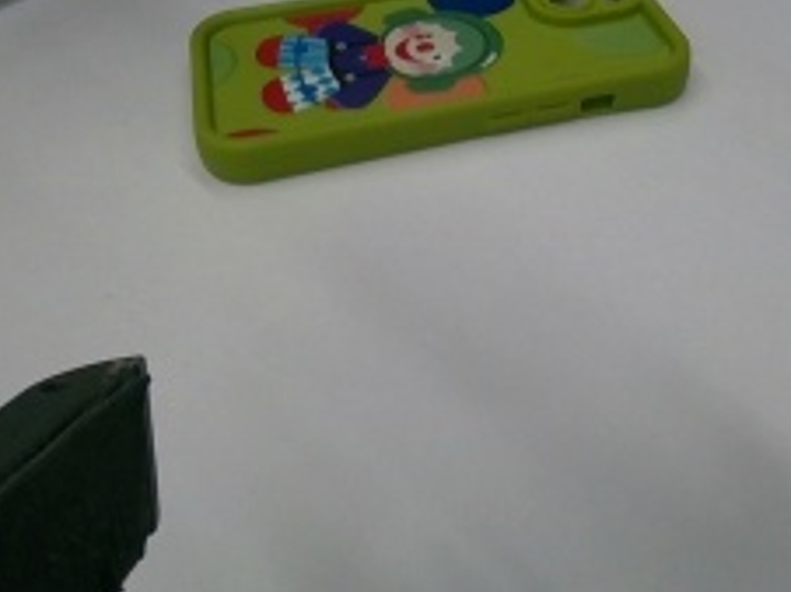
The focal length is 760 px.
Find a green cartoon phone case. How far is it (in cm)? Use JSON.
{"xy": [400, 68], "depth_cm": 23.4}
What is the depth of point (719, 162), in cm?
21.6
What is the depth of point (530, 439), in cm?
16.6
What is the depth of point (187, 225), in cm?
21.4
